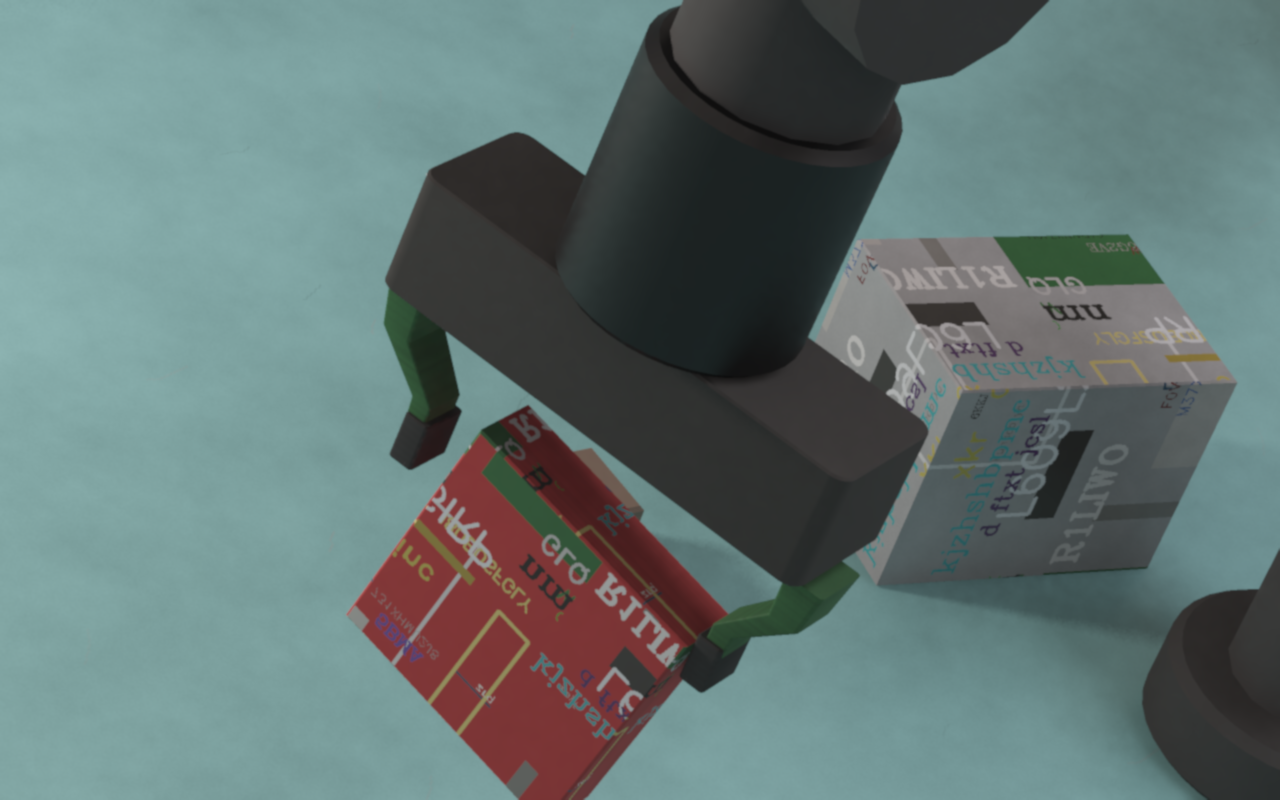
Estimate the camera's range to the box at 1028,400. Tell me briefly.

The estimated depth of the box at 1028,400 from the camera is 1.71 m.

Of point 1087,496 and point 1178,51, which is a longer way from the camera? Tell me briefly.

From the camera's viewpoint, the farther of point 1087,496 and point 1178,51 is point 1178,51.

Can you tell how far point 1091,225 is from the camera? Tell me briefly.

From the viewpoint of this photo, point 1091,225 is 2.00 m away.

